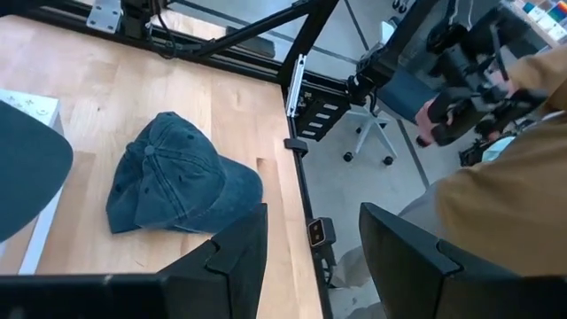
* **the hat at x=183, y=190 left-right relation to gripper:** left
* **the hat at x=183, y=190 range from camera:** 42.7 cm
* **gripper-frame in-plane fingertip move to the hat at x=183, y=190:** left by 16.3 cm, down by 12.9 cm
